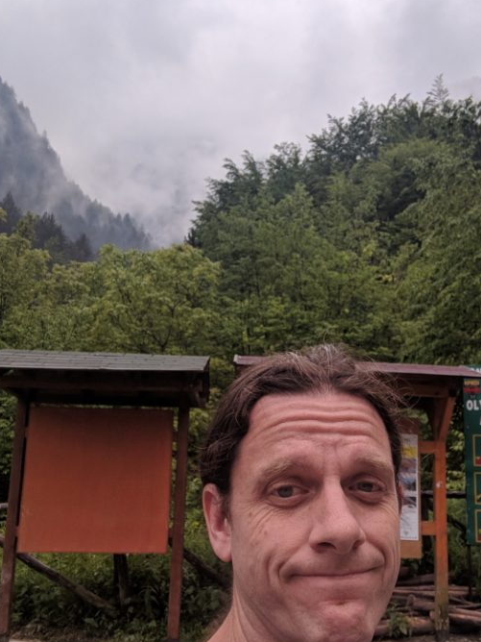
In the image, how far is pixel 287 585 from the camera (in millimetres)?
1107

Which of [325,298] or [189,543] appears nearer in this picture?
[189,543]

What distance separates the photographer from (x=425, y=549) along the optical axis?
25.7 ft

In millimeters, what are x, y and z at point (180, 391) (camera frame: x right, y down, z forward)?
(-638, 759, 6368)

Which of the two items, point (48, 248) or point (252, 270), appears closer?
point (252, 270)

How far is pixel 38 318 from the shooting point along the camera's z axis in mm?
18171

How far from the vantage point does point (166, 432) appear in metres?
6.40

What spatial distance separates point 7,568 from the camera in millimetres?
6022

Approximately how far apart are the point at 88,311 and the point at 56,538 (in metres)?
12.0

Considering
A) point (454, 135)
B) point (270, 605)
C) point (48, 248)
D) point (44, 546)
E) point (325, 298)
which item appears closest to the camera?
point (270, 605)

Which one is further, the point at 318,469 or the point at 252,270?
the point at 252,270

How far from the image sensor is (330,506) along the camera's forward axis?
116 centimetres

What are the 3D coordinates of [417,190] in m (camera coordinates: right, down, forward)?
(11.87, -8.64, 40.32)

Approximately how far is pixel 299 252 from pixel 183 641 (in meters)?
17.9

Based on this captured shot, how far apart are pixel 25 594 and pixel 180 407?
290 centimetres

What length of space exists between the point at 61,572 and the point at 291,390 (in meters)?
7.11

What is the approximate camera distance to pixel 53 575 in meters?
6.49

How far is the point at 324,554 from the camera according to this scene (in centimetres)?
112

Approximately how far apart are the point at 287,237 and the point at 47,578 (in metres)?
17.6

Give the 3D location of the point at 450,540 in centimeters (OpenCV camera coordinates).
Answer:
(303, 316, 818)

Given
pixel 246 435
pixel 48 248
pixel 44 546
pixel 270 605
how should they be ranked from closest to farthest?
pixel 270 605 < pixel 246 435 < pixel 44 546 < pixel 48 248

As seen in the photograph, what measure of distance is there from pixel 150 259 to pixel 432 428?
14898 mm

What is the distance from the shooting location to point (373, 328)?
18.4 metres
